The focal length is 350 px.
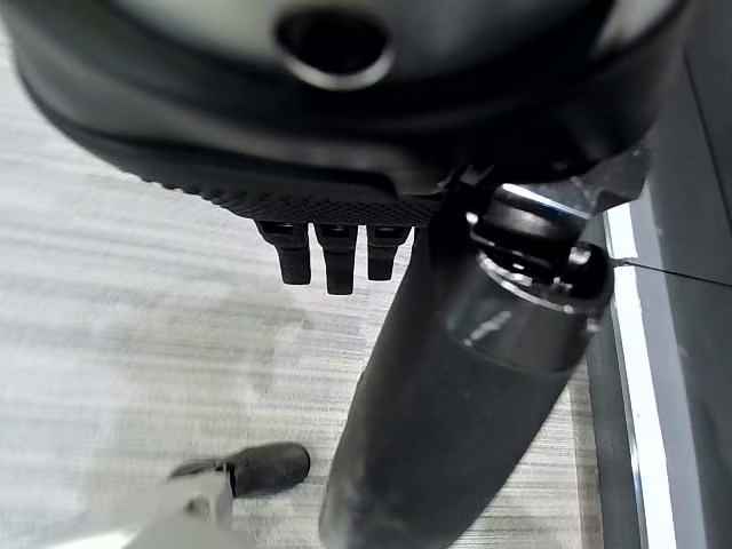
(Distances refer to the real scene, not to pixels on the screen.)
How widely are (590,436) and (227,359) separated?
65.2 centimetres

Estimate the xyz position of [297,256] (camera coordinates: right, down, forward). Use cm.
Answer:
(-3.8, -1.4, 15.7)

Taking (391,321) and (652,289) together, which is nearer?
(391,321)

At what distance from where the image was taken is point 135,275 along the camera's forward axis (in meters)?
0.547

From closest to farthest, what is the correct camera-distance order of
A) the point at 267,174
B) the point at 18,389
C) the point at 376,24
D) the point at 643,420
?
the point at 376,24, the point at 267,174, the point at 18,389, the point at 643,420

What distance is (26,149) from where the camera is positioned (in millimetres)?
554

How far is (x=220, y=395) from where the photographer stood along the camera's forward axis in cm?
52.9

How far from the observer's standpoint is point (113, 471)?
47.3 centimetres

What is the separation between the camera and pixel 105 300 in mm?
526

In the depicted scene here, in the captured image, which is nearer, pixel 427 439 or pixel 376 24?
pixel 376 24

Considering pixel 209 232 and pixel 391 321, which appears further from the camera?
pixel 209 232

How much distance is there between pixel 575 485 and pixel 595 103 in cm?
74.3

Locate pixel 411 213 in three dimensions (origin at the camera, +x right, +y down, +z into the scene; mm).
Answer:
(6, -16, 75)

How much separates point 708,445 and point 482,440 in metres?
0.661

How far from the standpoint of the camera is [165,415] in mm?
504

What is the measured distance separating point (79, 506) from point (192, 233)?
0.410 m

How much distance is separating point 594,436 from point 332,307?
53.5 cm

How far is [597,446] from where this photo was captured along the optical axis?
63.6cm

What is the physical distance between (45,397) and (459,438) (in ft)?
2.106

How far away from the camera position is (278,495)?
20.15 inches

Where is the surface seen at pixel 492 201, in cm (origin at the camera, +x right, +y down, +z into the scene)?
(2.0, -1.5, 6.1)

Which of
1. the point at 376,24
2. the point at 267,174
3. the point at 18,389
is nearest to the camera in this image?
the point at 376,24

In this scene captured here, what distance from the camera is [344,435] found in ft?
0.315
